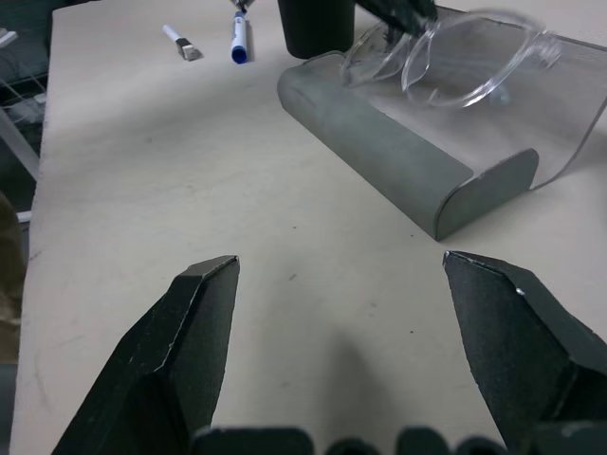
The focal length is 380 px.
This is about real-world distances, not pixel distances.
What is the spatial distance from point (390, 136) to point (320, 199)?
0.148 ft

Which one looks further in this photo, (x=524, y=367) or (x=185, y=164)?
(x=185, y=164)

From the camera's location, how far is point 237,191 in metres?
0.19

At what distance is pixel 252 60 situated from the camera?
30.7 centimetres

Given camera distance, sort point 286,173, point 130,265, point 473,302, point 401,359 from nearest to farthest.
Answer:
1. point 473,302
2. point 401,359
3. point 130,265
4. point 286,173

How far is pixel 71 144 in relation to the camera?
0.24m

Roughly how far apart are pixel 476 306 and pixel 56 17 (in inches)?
24.08

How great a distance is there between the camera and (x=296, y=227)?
17.4 cm

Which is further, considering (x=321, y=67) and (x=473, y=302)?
(x=321, y=67)

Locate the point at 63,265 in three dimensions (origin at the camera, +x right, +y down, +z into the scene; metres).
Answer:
(-0.108, 0.018, 0.169)

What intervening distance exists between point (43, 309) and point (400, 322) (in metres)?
0.14

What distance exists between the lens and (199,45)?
343mm

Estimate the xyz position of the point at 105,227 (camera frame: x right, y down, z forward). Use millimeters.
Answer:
(-95, 0, 183)

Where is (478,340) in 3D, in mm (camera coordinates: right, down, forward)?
(41, 26, 85)

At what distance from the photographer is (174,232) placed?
175 mm

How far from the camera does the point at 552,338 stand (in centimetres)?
6.2

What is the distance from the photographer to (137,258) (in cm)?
16.6

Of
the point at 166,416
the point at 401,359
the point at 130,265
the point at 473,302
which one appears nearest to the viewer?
the point at 166,416

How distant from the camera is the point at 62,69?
345 mm

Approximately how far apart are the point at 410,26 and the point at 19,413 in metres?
0.23

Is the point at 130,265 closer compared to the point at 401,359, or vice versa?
the point at 401,359

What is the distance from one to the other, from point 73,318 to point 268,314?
0.08m

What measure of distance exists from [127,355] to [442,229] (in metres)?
0.13
